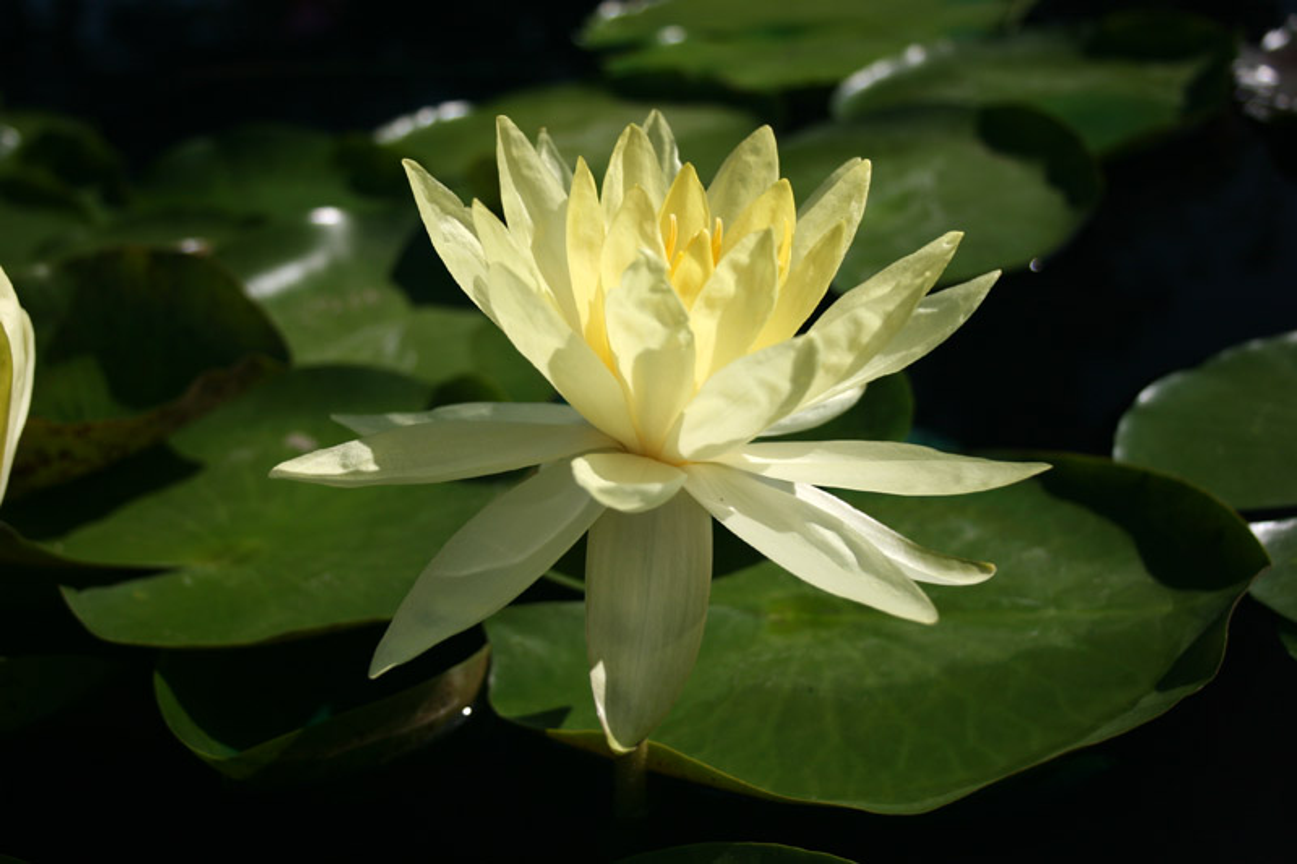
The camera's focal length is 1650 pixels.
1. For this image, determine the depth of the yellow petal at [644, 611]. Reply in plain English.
Maybe 27.4 cm.
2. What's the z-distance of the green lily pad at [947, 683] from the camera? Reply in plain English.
About 31.1 cm from the camera.
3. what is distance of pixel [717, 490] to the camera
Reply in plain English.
Roughly 28.0 cm from the viewpoint.
